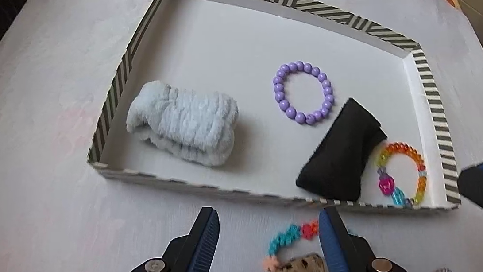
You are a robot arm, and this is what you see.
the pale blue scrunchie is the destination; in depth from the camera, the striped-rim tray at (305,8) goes closer
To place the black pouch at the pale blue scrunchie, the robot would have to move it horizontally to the left in the image.
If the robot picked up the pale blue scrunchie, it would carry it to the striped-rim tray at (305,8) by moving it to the right in the frame.
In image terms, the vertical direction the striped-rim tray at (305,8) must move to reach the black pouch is down.
